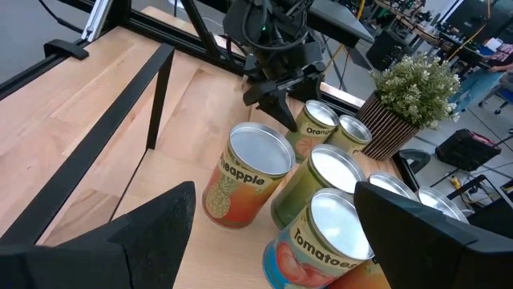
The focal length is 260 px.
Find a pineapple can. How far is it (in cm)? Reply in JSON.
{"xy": [244, 173], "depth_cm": 24.0}
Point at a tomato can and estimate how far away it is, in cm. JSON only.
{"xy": [321, 233], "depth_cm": 20.6}
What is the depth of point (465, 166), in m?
2.646
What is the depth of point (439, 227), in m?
0.066
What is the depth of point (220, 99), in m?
0.539
